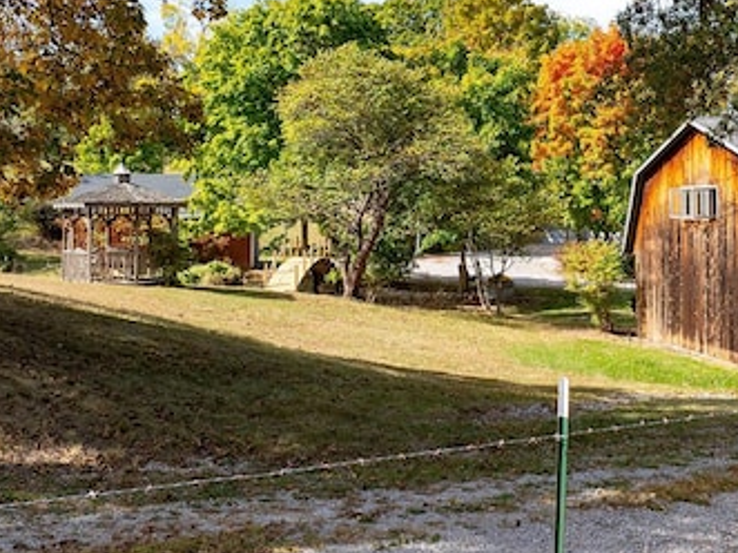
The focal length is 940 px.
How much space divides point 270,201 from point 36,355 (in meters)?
18.0

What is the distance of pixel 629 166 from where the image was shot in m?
35.7

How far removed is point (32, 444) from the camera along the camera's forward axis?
30.9 feet

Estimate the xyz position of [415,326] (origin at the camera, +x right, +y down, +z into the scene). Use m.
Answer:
(1.24, 1.26, 24.52)

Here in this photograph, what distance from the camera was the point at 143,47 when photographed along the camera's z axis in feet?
33.3

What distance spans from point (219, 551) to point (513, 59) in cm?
4404

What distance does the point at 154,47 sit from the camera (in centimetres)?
1066

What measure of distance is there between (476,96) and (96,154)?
66.9 feet

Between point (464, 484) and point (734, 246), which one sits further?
point (734, 246)

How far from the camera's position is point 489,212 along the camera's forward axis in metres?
29.4

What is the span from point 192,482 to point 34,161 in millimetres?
3972

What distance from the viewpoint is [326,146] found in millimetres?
29031

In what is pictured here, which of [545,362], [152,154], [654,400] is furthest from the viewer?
[152,154]

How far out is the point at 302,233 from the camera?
3560 centimetres

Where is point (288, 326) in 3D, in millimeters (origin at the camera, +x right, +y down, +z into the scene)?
(-1739, 1076, 21525)

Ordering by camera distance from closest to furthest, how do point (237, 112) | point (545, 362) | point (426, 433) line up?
point (426, 433)
point (545, 362)
point (237, 112)

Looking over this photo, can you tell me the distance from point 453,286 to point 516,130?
8.05 metres

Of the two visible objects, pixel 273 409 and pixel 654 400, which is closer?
pixel 273 409

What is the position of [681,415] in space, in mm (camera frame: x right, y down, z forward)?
(4098, 1830, 12227)

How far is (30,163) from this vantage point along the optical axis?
998 centimetres

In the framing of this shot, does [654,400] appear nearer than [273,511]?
No

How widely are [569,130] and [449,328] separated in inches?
626

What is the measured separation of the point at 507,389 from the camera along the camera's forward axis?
15.3 metres
